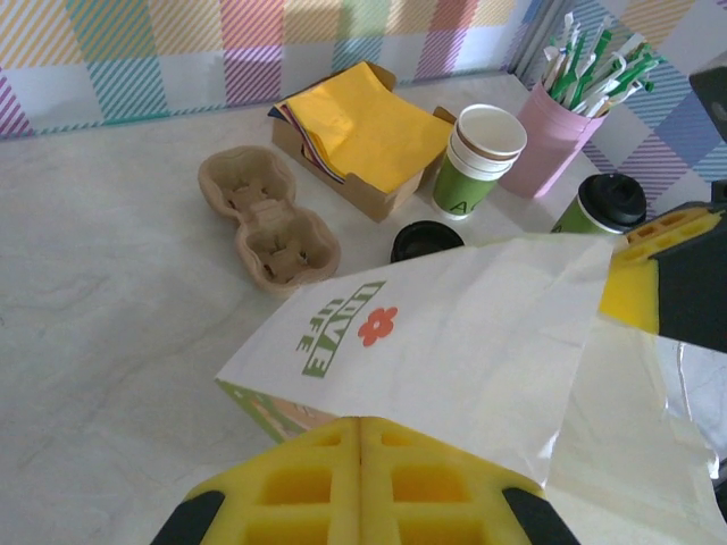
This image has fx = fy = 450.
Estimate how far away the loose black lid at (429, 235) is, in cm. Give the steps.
Real size ≈ 8.0 cm
Edges: (393, 245), (454, 230)
Size in the image = √((454 - 393)² + (245 - 230)²) = 63 px
Distance = focal length × real size / size in the image = 450 × 8.0 / 63 = 57.1 cm
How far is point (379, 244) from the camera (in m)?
0.595
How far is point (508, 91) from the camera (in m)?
0.867
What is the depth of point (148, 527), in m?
0.384
